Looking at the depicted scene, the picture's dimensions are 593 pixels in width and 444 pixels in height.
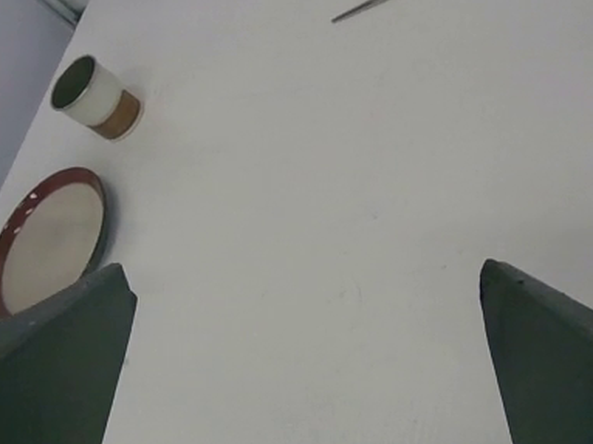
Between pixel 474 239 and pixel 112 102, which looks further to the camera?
pixel 112 102

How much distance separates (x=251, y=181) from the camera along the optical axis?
0.590 meters

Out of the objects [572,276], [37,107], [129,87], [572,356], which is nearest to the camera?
[572,356]

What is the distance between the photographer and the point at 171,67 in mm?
755

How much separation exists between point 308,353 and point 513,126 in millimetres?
237

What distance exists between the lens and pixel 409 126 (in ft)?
1.686

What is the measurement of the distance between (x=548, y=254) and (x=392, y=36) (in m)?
0.271

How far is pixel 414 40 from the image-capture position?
1.807 ft

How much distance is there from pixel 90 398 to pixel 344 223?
395mm

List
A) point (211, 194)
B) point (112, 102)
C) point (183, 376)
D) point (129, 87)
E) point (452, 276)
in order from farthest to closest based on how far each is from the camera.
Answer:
point (129, 87) > point (112, 102) > point (211, 194) > point (183, 376) > point (452, 276)

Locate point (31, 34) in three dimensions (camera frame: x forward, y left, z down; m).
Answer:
(0.982, 0.431, -0.305)

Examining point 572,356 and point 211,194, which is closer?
point 572,356

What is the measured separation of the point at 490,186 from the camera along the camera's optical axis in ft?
1.472

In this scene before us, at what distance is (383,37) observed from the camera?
574 mm

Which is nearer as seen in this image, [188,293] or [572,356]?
[572,356]

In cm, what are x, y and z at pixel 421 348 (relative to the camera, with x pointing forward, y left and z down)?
(42.6, -8.8, 8.9)

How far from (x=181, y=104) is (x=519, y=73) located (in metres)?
0.391

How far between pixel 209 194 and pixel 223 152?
0.048 m

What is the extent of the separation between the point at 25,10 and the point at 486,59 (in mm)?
792

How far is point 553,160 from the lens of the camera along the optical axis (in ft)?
1.409

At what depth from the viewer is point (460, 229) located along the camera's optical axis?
0.447 m

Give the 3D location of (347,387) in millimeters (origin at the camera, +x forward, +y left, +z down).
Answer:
(445, -38, 121)

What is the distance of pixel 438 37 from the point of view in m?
0.536
